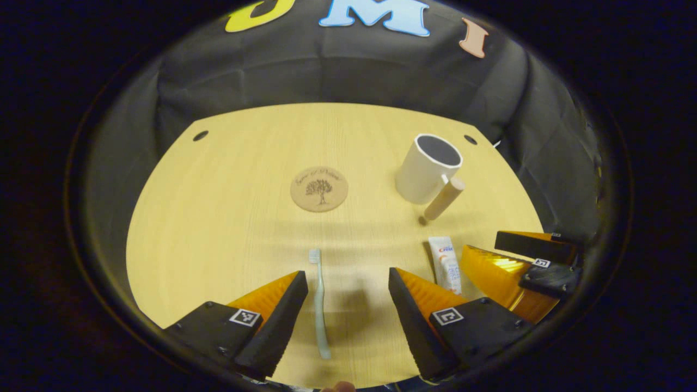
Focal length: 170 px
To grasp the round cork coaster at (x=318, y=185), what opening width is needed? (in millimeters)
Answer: 98
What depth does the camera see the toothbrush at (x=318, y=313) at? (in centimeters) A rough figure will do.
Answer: 17
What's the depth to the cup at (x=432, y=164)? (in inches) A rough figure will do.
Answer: 8
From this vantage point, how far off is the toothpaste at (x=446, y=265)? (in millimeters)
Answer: 191
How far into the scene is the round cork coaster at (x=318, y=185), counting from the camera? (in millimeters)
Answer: 293
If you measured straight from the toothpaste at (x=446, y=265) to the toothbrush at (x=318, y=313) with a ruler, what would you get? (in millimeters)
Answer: 180
